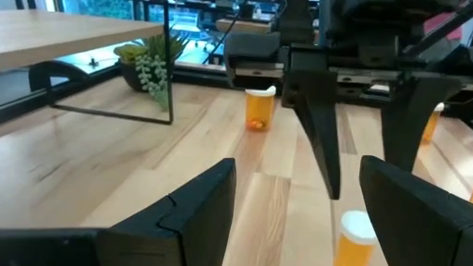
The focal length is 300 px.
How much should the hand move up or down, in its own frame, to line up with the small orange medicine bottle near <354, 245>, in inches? 3.5 down
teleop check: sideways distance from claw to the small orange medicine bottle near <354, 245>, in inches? 1.8 right
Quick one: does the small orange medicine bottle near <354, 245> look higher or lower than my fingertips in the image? Lower
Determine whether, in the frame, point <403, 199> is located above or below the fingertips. Below
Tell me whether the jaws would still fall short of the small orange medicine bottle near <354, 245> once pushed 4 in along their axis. No
